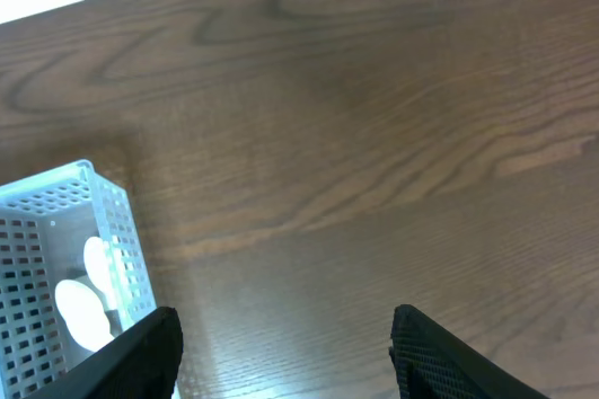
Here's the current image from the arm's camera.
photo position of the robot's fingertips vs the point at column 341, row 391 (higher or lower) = Higher.
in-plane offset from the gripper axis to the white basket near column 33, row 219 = Left by 0.274 metres, down by 0.113 metres.
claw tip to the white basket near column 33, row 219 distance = 0.410 metres.
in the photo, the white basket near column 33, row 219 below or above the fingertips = Above.
